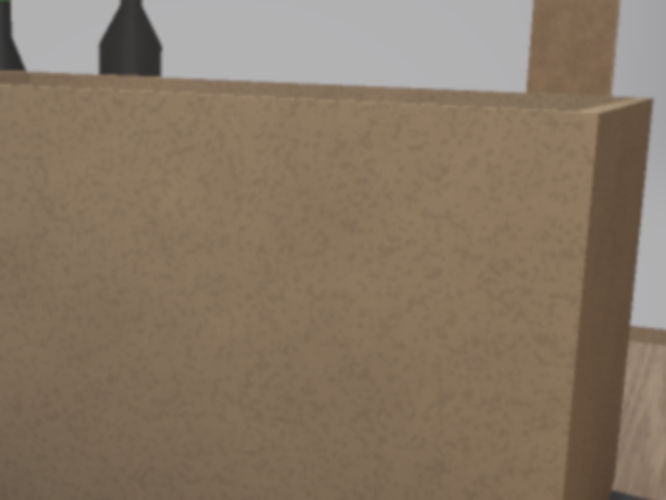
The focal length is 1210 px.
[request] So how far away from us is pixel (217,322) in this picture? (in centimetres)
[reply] 45.7 centimeters.
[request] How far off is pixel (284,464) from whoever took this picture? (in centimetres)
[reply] 45.7 centimeters.
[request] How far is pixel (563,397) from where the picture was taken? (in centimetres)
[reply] 42.2 centimeters.
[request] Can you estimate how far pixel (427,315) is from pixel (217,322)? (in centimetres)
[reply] 8.1 centimeters.
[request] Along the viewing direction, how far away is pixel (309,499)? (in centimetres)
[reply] 45.6 centimeters.
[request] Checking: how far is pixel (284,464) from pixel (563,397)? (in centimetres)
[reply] 10.7 centimeters.
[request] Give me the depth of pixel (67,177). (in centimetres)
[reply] 46.9 centimeters.
